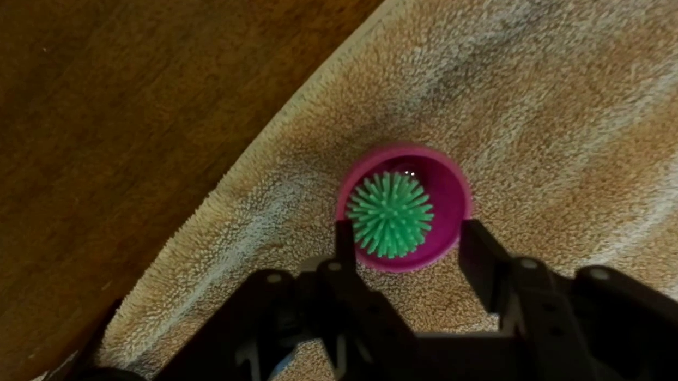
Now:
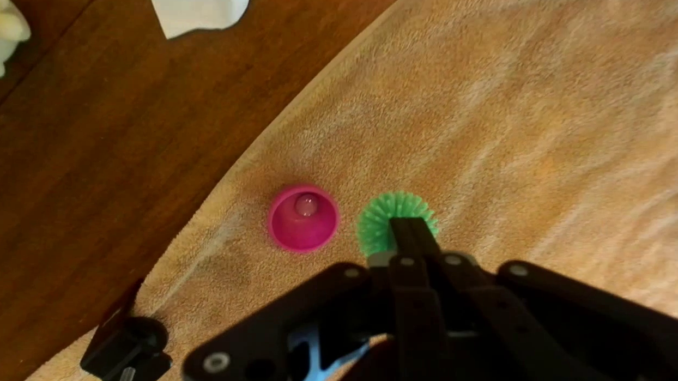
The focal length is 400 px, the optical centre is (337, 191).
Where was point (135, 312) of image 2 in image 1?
[101, 359]
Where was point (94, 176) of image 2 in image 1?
[35, 122]
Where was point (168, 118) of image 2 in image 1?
[163, 16]
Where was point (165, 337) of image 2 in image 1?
out of view
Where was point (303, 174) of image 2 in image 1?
[400, 135]
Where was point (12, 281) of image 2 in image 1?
out of view
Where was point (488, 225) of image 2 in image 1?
out of view
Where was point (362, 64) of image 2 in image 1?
out of view
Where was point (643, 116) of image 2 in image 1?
out of view
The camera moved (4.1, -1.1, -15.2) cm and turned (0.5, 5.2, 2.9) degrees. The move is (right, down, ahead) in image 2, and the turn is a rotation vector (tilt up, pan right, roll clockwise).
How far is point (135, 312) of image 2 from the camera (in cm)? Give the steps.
Same point in image 1: (101, 359)
Lens distortion: small
Without the rotation = (101, 359) rotated by (-0.5, -5.2, -2.9) degrees = (58, 387)
Disparity in x = 58 − 135 = -77 px
Pixels from centre = 58 − 337 = -279 px
Depth = (focal length × move right − pixels from centre × move ahead) / disparity = (400 × 4.1 − (-279) × (-15.2)) / (-77) = (1640 − 4240.8) / (-77) = -2600.8 / (-77) = 33.8 cm
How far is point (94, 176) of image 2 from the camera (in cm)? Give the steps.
Same point in image 1: (35, 122)
Lens distortion: small
Without the rotation = (35, 122) rotated by (-0.5, -5.2, -2.9) degrees = (-29, 138)
Disparity in x = -29 − 94 = -123 px
Pixels from centre = -29 − 337 = -366 px
Depth = (focal length × move right − pixels from centre × move ahead) / disparity = (400 × 4.1 − (-366) × (-15.2)) / (-123) = (1640 − 5563.2) / (-123) = -3923.2 / (-123) = 31.9 cm
